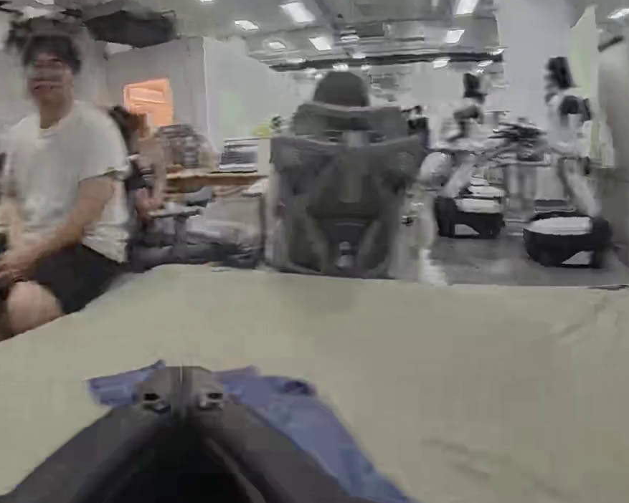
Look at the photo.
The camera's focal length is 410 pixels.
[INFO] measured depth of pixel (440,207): 3929 millimetres.
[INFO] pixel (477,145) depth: 3660 millimetres.
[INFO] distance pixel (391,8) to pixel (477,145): 5094 millimetres.
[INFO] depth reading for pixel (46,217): 1134 millimetres.
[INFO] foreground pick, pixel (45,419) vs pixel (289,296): Pixel (45,419).
